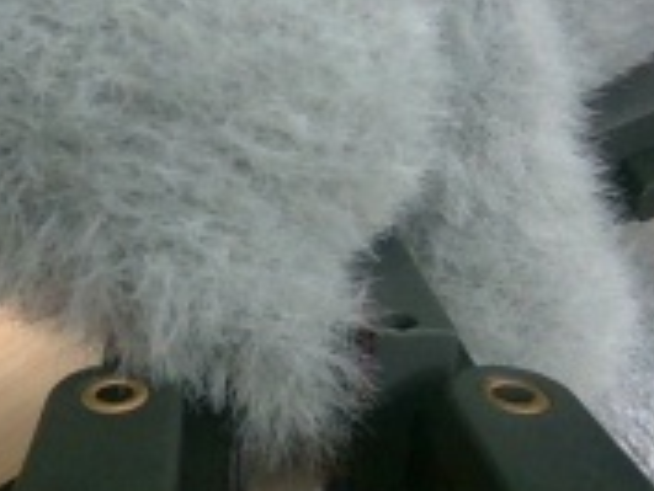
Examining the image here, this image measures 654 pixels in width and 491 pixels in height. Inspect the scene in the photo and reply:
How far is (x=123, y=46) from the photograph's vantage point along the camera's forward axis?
0.088 meters

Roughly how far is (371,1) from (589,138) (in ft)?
0.105

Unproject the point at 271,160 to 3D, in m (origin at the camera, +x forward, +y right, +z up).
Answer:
(0.082, -0.006, 0.009)

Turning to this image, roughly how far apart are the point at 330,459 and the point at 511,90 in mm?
47

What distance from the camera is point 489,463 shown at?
63 mm

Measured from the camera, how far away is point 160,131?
85mm

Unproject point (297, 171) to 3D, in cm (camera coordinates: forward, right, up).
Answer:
(8.3, -0.3, 0.8)

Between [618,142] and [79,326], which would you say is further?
[618,142]

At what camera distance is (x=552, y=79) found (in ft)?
0.319

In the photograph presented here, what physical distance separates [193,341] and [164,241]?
0.033ft

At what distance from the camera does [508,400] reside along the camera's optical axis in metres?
0.074

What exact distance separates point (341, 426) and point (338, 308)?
0.46 inches

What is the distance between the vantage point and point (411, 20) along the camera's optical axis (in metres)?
0.097

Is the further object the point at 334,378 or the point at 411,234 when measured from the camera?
the point at 411,234

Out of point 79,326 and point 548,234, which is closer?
point 79,326

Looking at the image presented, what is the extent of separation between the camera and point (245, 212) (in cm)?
8.1

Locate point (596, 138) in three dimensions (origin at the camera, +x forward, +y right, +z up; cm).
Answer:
(10.7, 3.3, 1.3)

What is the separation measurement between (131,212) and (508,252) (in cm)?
5.0

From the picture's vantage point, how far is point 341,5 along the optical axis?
0.325ft

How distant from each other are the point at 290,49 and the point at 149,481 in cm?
5.5

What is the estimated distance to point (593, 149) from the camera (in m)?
0.108
